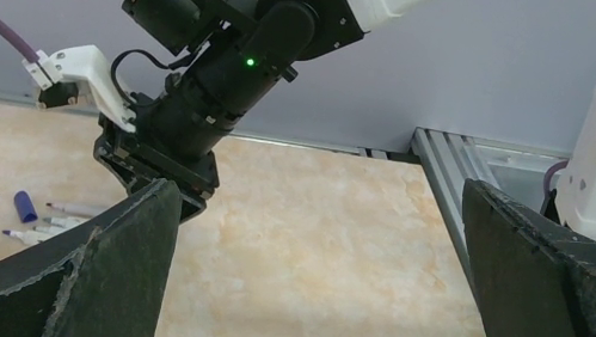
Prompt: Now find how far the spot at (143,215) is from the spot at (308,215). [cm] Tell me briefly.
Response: Between the spot at (308,215) and the spot at (143,215), the distance is 44.0 cm.

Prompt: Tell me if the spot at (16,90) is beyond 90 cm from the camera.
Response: Nope

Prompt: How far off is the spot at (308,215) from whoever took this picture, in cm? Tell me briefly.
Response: Looking through the camera, the spot at (308,215) is about 55.9 cm away.

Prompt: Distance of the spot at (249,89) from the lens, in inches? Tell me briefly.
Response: The spot at (249,89) is at a depth of 14.0 in.

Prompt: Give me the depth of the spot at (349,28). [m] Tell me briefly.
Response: The camera is separated from the spot at (349,28) by 0.324 m.

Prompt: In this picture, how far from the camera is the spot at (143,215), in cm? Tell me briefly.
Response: The distance between the lens and the spot at (143,215) is 12.3 cm.

